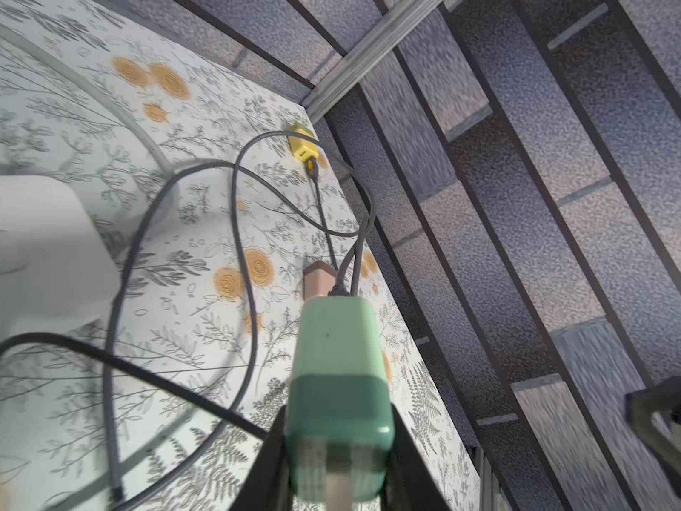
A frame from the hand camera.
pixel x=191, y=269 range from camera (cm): 22
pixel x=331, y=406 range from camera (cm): 7
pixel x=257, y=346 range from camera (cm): 25
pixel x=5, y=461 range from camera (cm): 12
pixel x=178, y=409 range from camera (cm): 18
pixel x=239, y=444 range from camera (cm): 20
